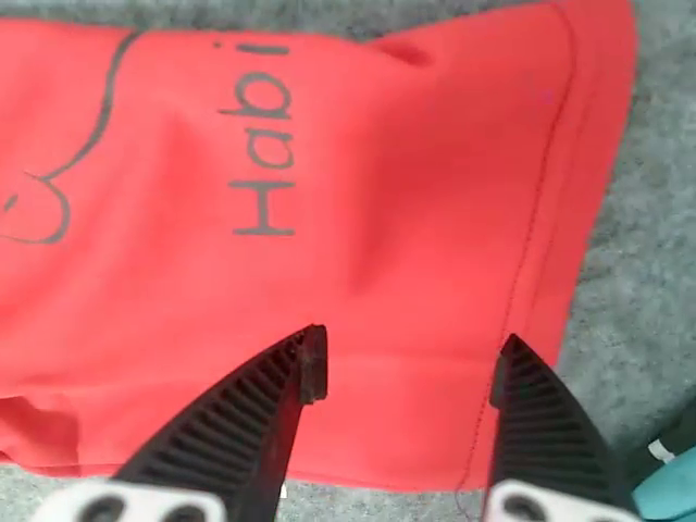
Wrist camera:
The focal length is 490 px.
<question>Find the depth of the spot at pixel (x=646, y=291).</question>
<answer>146 mm</answer>
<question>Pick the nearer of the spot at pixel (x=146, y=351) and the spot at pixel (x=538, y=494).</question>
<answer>the spot at pixel (x=538, y=494)</answer>
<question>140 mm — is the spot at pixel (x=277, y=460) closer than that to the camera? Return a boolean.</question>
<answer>true</answer>
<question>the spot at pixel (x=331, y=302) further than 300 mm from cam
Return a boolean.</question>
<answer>false</answer>
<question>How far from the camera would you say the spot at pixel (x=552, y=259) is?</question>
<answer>141 mm</answer>
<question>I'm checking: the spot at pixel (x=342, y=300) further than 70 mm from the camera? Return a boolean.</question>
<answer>true</answer>
